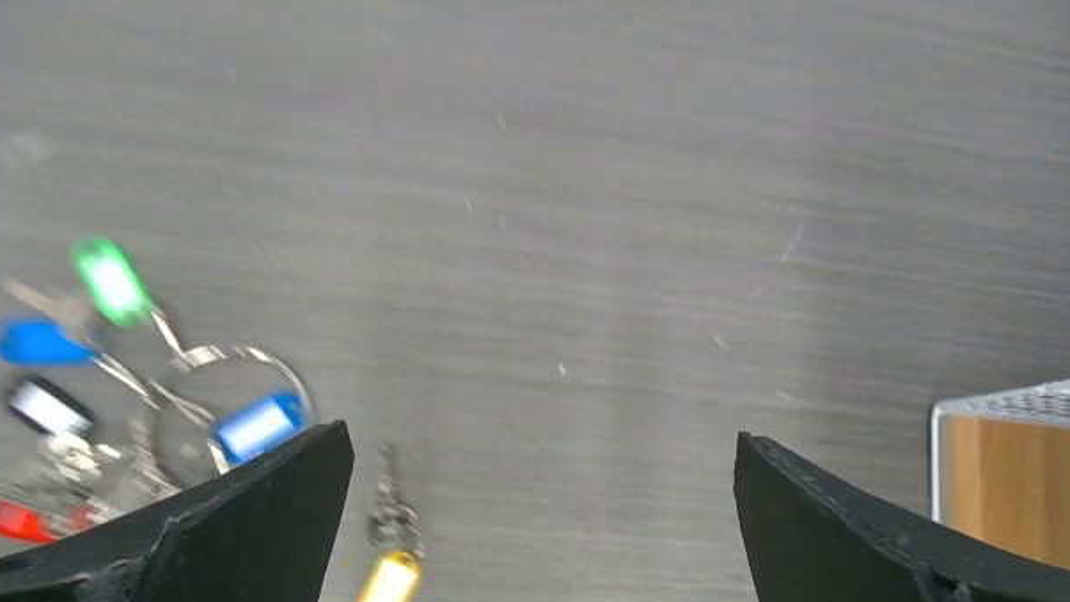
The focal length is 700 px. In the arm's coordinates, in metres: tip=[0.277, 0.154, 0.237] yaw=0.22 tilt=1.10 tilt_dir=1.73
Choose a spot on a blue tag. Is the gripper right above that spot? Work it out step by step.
Blue tag: at (22, 340)
Spot straight below the gripper: (494, 494)
Gap right in the picture ≈ -0.238 m
Gap up in the picture ≈ 0.072 m
Picture right, in the arm's axes = (cos(yaw), sin(yaw)) = (cos(0.22), sin(0.22)) = (0.976, 0.218)
Picture up, in the arm's axes = (-sin(yaw), cos(yaw)) = (-0.218, 0.976)
Move = gap right × picture right + gap up × picture up = -0.238 × (0.976, 0.218) + 0.072 × (-0.218, 0.976) = (-0.248, 0.018) m
Target = tip + move = (0.277, 0.154) + (-0.248, 0.018) = (0.029, 0.172) m
Length of the move = √((-0.248)² + 0.018²) = 0.249 m
Lined up (within 0.02 m)? 0.249 ≥ 0.02, so no
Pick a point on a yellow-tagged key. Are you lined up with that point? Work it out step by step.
Yellow-tagged key: at (389, 590)
Spot straight below the gripper: (494, 494)
Gap right in the picture ≈ -0.051 m
Gap up in the picture ≈ -0.048 m
Picture right, in the arm's axes = (cos(yaw), sin(yaw)) = (cos(0.22), sin(0.22)) = (0.976, 0.218)
Picture up, in the arm's axes = (-sin(yaw), cos(yaw)) = (-0.218, 0.976)
Move = gap right × picture right + gap up × picture up = -0.051 × (0.976, 0.218) + (-0.048) × (-0.218, 0.976) = (-0.039, -0.058) m
Target = tip + move = (0.277, 0.154) + (-0.039, -0.058) = (0.238, 0.096) m
Length of the move = √((-0.039)² + (-0.058)²) = 0.070 m
Lined up (within 0.02 m)? 0.070 ≥ 0.02, so no
